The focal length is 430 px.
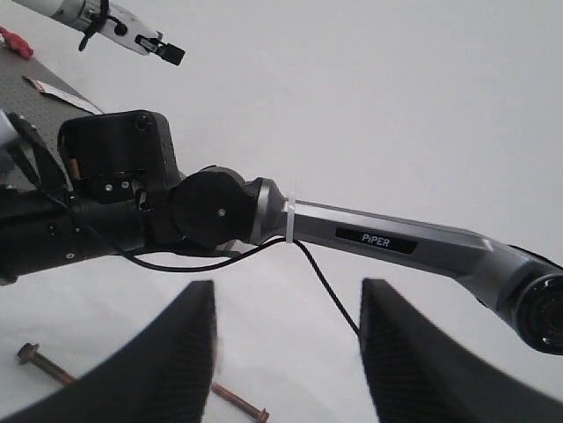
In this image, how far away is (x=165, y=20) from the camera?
119.8 centimetres

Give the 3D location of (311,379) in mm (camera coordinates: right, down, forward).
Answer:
(44, 272, 639)

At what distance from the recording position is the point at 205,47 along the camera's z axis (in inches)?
44.61

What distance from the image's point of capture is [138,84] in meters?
1.25

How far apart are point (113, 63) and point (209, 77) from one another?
0.37 metres

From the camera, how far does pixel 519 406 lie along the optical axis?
2.44 inches

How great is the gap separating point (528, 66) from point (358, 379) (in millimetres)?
620

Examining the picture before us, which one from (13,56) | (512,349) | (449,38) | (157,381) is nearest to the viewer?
(157,381)

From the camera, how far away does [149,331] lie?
0.09 metres

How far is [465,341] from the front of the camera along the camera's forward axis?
2.558 ft

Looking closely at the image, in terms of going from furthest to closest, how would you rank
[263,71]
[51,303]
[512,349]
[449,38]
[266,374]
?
[263,71] → [449,38] → [512,349] → [266,374] → [51,303]

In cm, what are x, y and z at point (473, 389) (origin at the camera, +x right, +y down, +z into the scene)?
(2.9, 3.0, 6.7)

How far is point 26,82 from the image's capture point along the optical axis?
1.14 meters

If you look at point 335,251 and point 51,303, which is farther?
point 335,251

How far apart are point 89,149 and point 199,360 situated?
246 mm

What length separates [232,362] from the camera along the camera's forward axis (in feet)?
1.87

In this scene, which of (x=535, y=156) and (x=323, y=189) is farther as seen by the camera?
(x=323, y=189)

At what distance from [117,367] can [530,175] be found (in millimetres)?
831

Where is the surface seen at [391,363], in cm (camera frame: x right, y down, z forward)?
(2.3, 3.6, 9.2)

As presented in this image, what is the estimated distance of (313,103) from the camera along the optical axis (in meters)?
0.98

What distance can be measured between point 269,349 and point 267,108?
1.898 ft

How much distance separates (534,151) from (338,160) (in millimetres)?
362

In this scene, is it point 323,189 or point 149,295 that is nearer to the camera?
point 149,295
